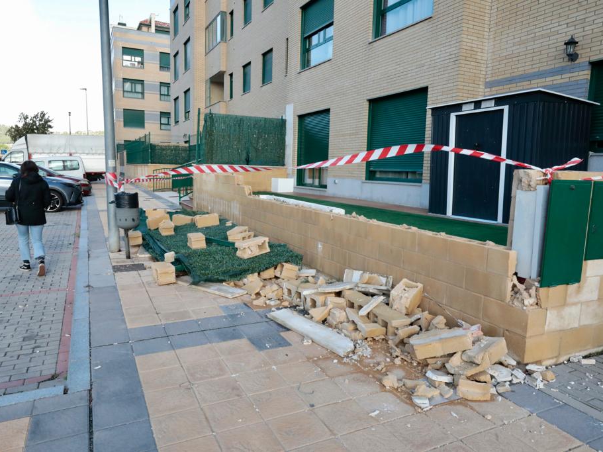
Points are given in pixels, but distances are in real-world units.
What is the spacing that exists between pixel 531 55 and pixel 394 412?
753 centimetres

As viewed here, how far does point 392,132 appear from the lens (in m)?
11.4

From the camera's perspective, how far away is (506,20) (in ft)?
29.3

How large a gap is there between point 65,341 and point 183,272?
2798 millimetres

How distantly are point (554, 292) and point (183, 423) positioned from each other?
331 centimetres

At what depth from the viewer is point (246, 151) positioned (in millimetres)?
16607

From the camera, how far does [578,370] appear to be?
4113mm

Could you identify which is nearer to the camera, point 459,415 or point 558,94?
point 459,415

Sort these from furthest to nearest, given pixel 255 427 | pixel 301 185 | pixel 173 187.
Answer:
pixel 173 187
pixel 301 185
pixel 255 427

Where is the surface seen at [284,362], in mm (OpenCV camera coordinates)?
(-161, 1270, 4228)

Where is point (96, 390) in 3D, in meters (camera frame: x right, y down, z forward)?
(-1.67, 1.34, 3.67)

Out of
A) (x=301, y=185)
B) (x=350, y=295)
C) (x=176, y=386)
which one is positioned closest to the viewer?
(x=176, y=386)

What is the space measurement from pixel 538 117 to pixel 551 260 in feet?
11.1

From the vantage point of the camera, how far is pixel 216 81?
27.2 meters

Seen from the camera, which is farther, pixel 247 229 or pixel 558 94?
pixel 247 229

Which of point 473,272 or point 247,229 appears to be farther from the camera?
point 247,229

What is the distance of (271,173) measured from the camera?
50.1 ft

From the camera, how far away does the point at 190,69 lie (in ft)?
96.5

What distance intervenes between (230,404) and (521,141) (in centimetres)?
563

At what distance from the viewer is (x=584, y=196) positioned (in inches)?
164

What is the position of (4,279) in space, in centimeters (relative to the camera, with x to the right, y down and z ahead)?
(-474, 86, 716)

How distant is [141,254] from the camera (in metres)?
9.09

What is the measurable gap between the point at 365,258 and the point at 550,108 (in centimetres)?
356
